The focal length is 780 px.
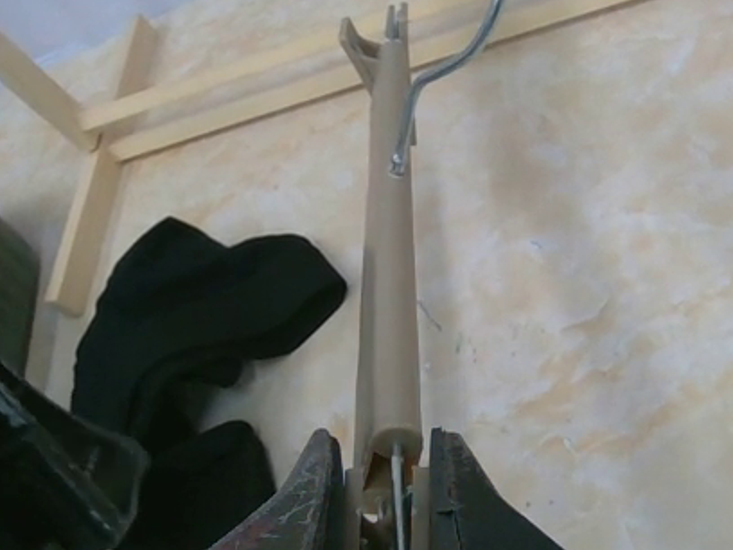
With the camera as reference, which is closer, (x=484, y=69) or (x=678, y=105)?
(x=678, y=105)

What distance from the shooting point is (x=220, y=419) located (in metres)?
0.433

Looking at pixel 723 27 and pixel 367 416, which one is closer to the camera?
pixel 367 416

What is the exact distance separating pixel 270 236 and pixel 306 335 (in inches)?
2.54

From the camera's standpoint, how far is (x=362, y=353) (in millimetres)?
171

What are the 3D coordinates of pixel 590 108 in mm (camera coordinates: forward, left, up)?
(426, -123, 90)

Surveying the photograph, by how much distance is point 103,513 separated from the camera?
27.3 centimetres

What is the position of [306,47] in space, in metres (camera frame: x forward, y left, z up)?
(0.505, 0.037, 0.142)

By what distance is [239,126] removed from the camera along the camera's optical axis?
56.0 cm

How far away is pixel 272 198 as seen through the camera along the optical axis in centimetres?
50.7

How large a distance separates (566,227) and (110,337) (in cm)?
26.2

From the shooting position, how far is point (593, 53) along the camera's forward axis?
1.463 feet

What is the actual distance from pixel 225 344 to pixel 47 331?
0.189 m

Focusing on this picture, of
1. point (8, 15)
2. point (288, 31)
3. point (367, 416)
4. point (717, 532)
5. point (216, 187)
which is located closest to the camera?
point (367, 416)

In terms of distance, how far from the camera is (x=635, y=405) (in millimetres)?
329

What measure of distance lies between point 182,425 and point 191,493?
2.11 inches

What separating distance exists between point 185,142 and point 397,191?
397 mm

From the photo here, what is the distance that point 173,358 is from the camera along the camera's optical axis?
1.388 ft

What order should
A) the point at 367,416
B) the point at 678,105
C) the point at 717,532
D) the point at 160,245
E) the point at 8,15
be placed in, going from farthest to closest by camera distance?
the point at 8,15 > the point at 160,245 > the point at 678,105 > the point at 717,532 > the point at 367,416

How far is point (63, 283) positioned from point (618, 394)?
0.367 metres

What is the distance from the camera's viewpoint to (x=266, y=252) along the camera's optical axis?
448 millimetres

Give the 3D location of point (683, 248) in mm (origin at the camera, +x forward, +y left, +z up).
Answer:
(357, -149, 12)
